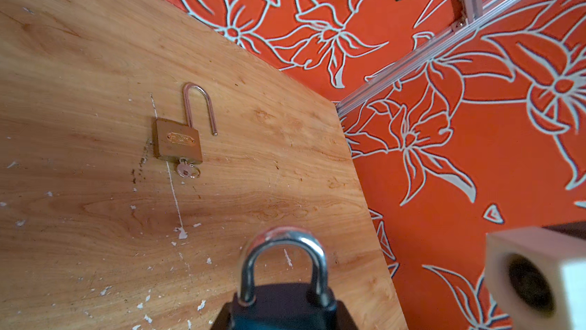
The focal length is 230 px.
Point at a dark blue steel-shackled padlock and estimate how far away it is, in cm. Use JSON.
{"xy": [283, 315], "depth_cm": 8.1}
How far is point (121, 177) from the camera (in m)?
0.248
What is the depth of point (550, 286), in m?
0.080
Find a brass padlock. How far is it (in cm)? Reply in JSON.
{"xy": [179, 147], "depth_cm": 29.2}
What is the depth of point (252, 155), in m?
0.404
